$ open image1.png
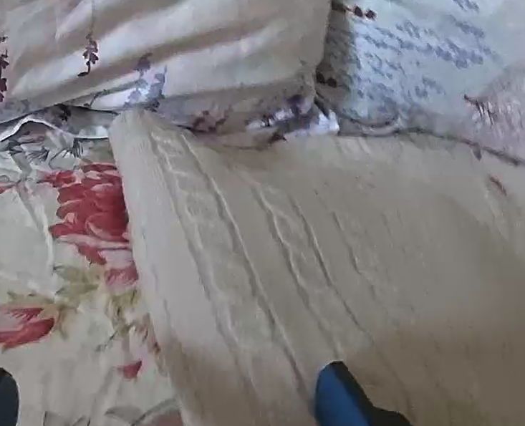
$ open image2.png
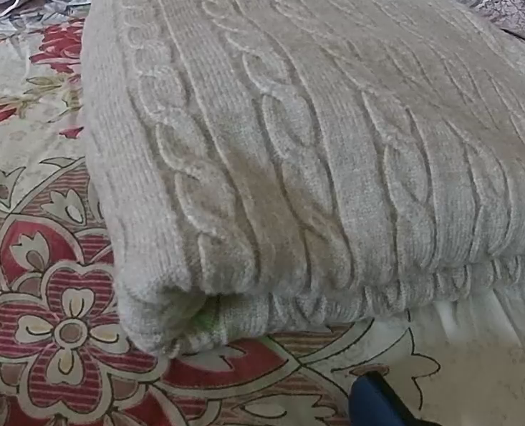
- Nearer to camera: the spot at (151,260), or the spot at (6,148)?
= spot at (151,260)
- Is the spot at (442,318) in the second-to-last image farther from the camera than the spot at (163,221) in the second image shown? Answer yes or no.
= yes
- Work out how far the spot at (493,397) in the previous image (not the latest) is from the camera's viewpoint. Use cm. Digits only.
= 14.4
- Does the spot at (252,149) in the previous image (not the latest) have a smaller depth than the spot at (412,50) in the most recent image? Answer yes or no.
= no
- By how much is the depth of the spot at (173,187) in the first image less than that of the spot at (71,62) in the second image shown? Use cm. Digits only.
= 3.7
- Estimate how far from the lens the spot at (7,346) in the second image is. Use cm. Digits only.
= 10.6
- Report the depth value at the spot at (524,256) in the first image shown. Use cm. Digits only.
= 24.8
